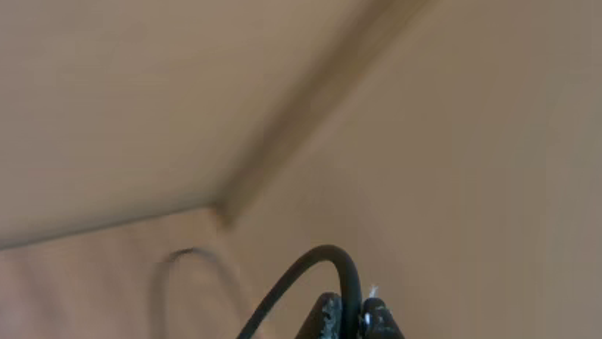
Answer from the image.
Comparing how far the point at x=593, y=236 and the point at x=186, y=242 are from the camera, the nearer is the point at x=593, y=236.
The distance from the camera to the point at x=46, y=307 comes out to 60 centimeters.
The z-distance from the camera to the point at x=31, y=59 is 41 centimeters.
